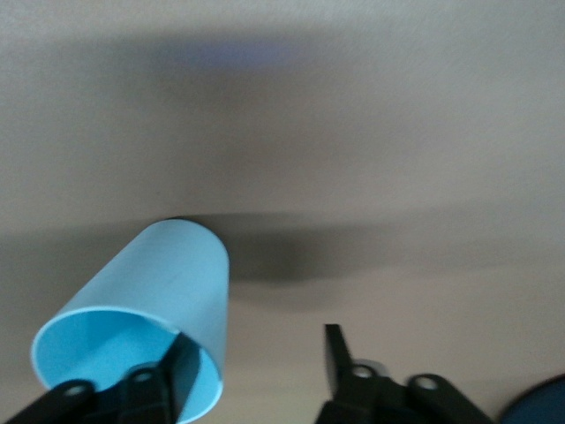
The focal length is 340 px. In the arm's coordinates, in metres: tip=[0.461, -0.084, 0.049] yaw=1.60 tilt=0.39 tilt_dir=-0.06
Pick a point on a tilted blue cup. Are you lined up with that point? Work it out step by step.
Tilted blue cup: pixel (154, 296)
Spot straight below the gripper: (269, 266)
Offset right in the picture: about -0.039 m
Offset up in the picture: about 0.040 m (as if seen from straight overhead; perspective puts the point's pixel below the landing spot)
Picture right, in the arm's axes = (cos(yaw), sin(yaw)) = (cos(1.60), sin(1.60)) = (-0.029, 1.000)
Picture up, in the arm's axes = (-sin(yaw), cos(yaw)) = (-1.000, -0.029)
Move = offset right * picture right + offset up * picture up = -0.039 * (-0.029, 1.000) + 0.040 * (-1.000, -0.029) = (-0.039, -0.040) m
Target = tip + move = (0.461, -0.084) + (-0.039, -0.040) = (0.422, -0.124) m
Length of the move = sqrt((-0.039)^2 + (-0.040)^2) = 0.056 m
Lined up (within 0.02 m)? 0.056 >= 0.02, so no
